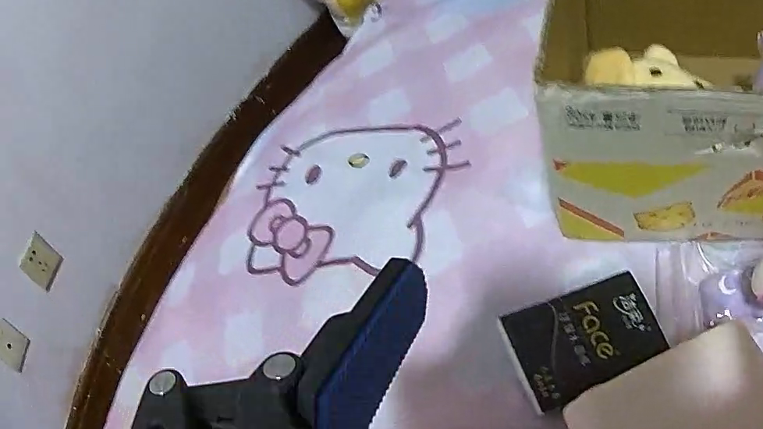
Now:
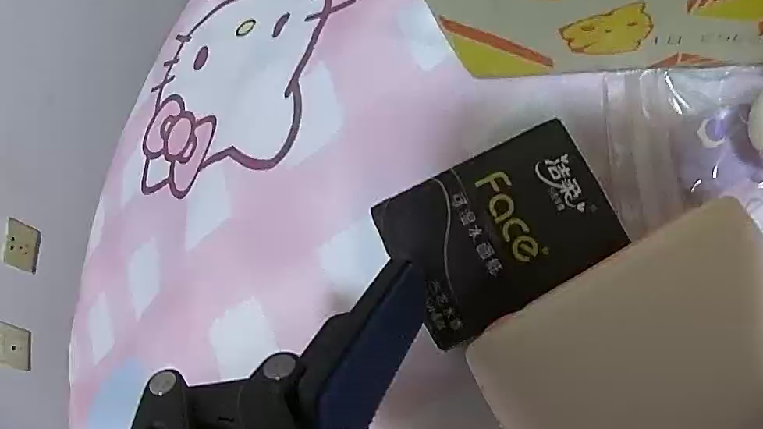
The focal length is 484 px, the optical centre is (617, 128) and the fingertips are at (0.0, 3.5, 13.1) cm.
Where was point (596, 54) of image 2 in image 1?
[654, 231]
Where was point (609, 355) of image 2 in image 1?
[663, 407]
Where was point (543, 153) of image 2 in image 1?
[619, 292]
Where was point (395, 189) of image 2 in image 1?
[516, 306]
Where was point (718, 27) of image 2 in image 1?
[736, 217]
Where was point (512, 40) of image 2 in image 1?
[602, 217]
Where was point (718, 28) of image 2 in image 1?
[736, 217]
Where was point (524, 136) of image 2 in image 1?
[607, 281]
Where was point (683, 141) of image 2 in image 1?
[709, 289]
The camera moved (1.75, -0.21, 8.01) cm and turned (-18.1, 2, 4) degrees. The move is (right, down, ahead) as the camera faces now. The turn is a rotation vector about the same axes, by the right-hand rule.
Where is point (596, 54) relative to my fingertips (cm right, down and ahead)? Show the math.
Same point in image 1: (654, 231)
Lens distortion: small
With the camera's turn undone = (654, 231) rotated by (18.1, -2, -4) degrees = (638, 74)
Disparity in x = 638 - 596 = 42 px
Pixels from centre = 638 - 617 = 21 px
Depth = (focal length × move right - pixels from centre × move ahead) / disparity = (484 × 1.75 - 21 × 8.01) / 42 = (847 - 168.21) / 42 = 678.79 / 42 = 16.2 cm
Right of the camera = (x - centre x) × depth / focal length = (596 - 617) × 16.2 / 484 = -0.7 cm
Down from the camera = (y - centre y) × depth / focal length = (54 - 128) × 16.2 / 484 = -2.5 cm
Offset = (right, down, depth) - fingertips = (-0.7, -2.5, 16.2) - (0.0, 3.5, 13.1) = (-0.7, -6.0, 3.1) cm
If I closed now, would that point be between the fingertips? no
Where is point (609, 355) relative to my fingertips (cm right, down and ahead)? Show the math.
Same point in image 1: (663, 407)
Lens distortion: too large to triangulate
Estimated depth ≈ 9.5 cm
Right of the camera ≈ -0.2 cm
Down from the camera ≈ 4.8 cm
Offset = (right, down, depth) - fingertips = (-0.2, 4.8, 9.5) - (0.0, 3.5, 13.1) = (-0.2, 1.3, -3.6) cm
If I closed now, would that point be between the fingertips? maybe
